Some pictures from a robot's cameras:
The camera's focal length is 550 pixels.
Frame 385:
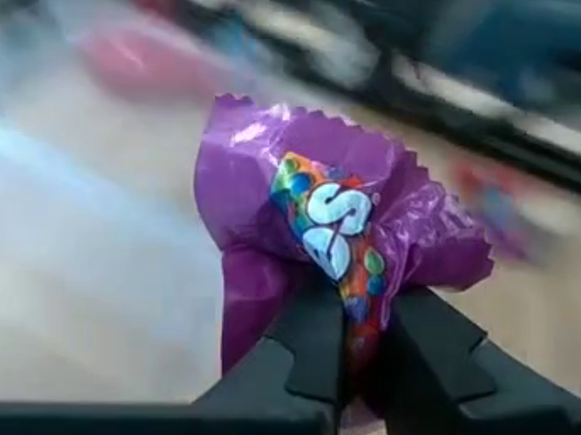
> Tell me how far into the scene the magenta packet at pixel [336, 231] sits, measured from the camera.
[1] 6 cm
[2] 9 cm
2
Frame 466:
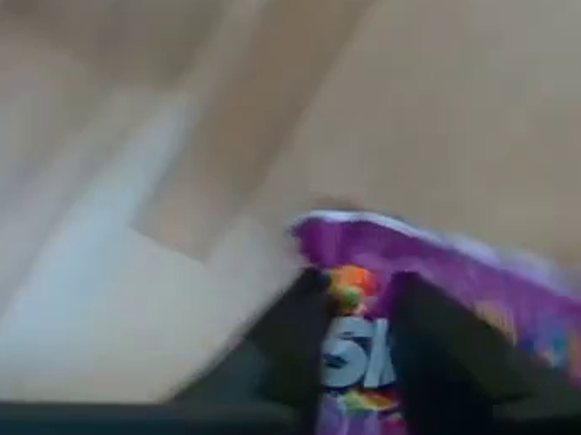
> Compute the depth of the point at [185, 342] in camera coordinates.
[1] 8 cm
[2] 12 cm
2
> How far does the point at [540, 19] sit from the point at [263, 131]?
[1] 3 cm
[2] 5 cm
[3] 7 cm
2
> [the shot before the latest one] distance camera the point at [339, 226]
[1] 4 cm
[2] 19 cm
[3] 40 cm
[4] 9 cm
4
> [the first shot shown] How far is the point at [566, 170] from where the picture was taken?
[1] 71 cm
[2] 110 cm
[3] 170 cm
1
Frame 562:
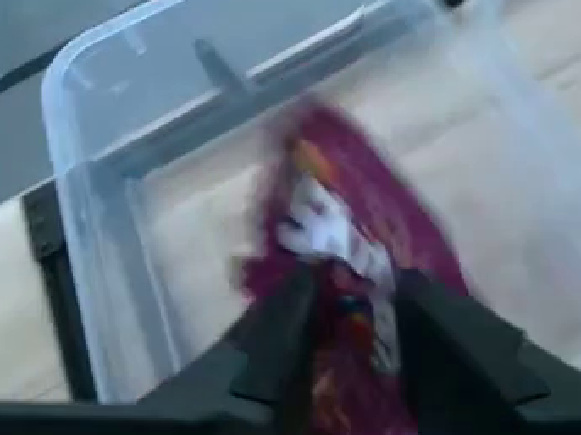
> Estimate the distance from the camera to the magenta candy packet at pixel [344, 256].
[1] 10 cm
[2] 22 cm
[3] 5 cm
1
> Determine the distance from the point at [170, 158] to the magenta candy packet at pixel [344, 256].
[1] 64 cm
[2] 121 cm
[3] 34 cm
3
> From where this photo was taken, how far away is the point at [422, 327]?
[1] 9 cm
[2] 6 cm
1
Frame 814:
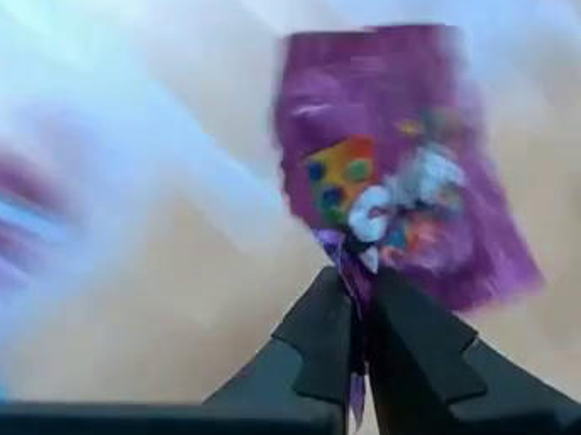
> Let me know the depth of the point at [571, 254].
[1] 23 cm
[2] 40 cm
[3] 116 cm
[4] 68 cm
2
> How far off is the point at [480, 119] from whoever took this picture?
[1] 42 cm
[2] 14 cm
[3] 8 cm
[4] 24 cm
1
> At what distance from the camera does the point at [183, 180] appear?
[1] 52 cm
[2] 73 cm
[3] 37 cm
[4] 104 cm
3
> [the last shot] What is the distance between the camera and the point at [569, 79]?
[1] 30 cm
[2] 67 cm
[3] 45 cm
3
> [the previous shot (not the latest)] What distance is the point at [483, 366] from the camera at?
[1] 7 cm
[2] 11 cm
1
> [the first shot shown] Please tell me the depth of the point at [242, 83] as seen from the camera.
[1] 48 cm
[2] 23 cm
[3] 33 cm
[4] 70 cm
4
